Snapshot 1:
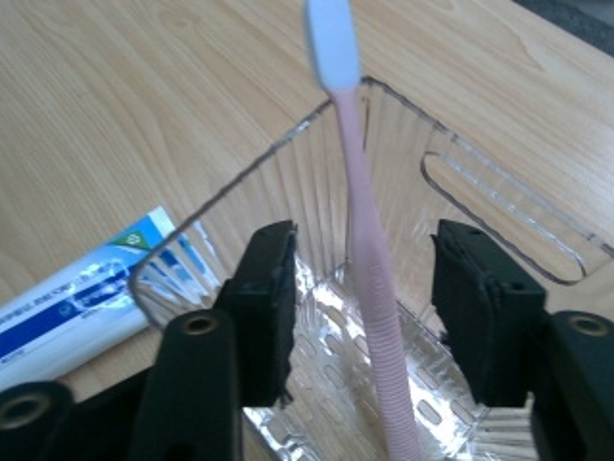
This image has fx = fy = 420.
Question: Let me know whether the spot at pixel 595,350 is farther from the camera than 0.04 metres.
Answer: yes

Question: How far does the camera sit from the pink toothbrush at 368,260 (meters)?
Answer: 0.130

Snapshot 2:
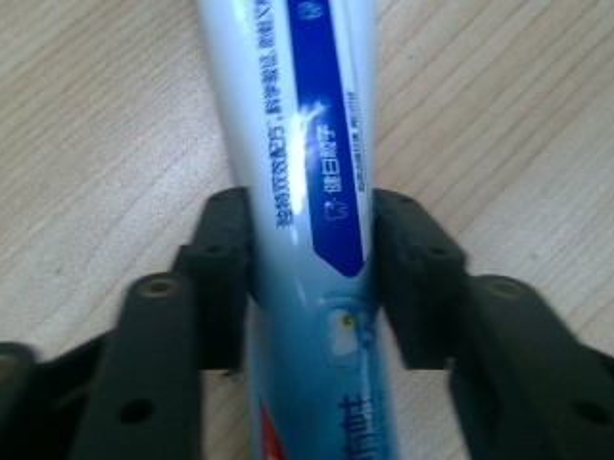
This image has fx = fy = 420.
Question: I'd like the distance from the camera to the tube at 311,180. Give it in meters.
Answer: 0.086

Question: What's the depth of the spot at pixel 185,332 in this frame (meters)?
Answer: 0.062

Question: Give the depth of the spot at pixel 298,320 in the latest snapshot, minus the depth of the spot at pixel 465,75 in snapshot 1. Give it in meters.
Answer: -0.191

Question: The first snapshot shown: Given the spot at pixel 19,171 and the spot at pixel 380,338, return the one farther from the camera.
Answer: spot at pixel 19,171

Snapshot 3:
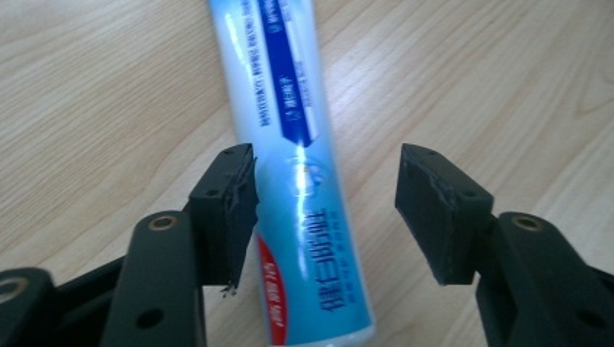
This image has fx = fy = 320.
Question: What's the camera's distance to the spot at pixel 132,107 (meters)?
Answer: 0.152

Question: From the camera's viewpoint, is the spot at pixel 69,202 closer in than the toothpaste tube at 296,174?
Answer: no

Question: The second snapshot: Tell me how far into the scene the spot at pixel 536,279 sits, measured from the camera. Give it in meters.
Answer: 0.133

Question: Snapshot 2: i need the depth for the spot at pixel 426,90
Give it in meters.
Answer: 0.129

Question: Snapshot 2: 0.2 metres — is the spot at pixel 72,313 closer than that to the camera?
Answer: yes

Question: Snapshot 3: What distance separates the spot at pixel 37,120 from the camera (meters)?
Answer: 0.147

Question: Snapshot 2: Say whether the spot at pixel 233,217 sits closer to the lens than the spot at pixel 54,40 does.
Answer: yes

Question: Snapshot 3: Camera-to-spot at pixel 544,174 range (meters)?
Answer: 0.154

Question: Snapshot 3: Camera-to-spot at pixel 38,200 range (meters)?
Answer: 0.137

